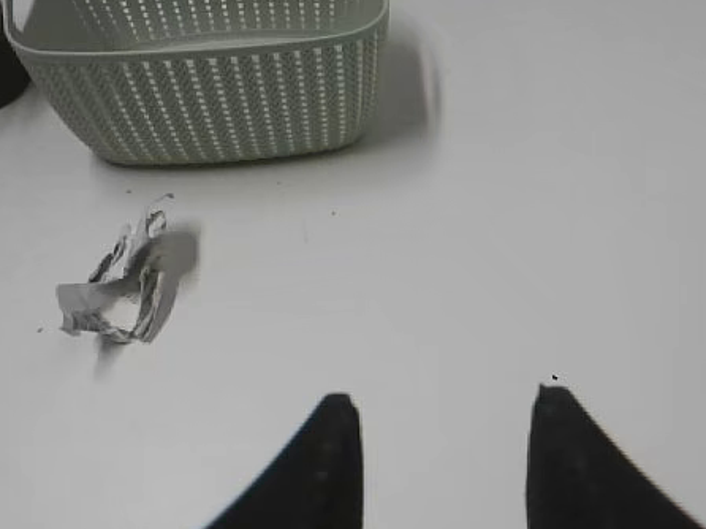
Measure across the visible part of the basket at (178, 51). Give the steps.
Physical span: about 18.4 cm
Edges: (16, 52), (379, 52)
Span in pixels = 379 - 16 = 363 px
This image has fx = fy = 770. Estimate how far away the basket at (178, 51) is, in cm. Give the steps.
Distance = focal length * physical span / span in pixels = 770 * 18.4 / 363 = 39.0 cm
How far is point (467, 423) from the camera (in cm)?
37.1
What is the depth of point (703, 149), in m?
0.49
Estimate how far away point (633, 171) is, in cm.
47.6
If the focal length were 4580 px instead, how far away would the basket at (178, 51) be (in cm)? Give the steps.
Distance = focal length * physical span / span in pixels = 4580 * 18.4 / 363 = 232.2 cm
